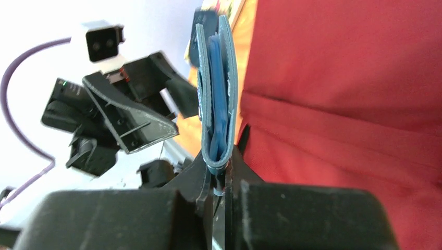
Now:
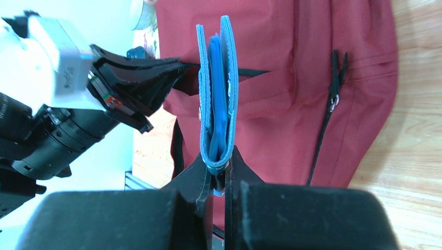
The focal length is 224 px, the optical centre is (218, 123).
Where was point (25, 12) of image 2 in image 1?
out of view
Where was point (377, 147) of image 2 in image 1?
out of view
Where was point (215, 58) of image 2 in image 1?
moved
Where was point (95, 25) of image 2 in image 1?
out of view
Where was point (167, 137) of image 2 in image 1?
hidden
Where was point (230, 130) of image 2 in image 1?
moved
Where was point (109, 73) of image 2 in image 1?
hidden
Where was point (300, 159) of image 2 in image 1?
[414, 213]
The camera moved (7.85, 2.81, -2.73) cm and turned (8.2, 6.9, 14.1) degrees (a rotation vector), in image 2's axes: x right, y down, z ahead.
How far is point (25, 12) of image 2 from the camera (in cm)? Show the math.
Match in image 1: out of view, so can't triangulate
Estimated depth ~ 14.9 cm
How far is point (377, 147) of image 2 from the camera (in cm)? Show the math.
Match in image 1: out of view, so can't triangulate
Estimated depth ~ 21.9 cm
